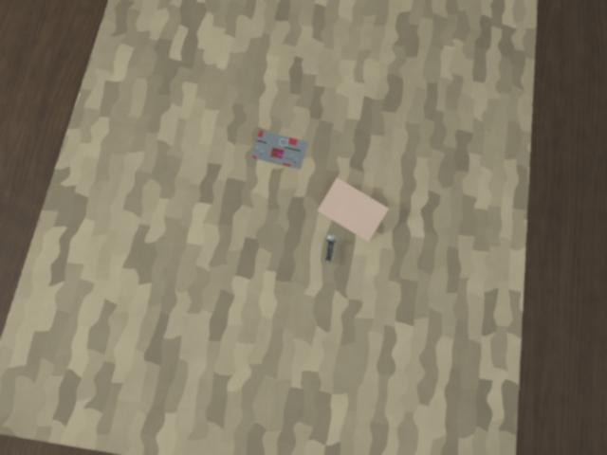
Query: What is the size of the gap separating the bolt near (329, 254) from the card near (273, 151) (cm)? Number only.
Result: 13
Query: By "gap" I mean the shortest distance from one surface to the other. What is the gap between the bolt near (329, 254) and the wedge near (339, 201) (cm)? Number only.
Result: 3
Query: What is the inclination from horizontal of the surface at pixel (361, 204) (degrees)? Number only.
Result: 26
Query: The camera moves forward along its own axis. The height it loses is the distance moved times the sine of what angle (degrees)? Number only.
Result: 72
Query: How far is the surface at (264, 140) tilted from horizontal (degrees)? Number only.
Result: 0
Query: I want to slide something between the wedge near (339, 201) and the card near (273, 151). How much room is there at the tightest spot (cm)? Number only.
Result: 6
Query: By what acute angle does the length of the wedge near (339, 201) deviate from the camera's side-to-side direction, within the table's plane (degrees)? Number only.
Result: 32
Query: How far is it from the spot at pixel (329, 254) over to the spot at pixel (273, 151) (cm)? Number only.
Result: 21
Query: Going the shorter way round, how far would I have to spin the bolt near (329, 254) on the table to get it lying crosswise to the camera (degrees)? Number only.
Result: 81
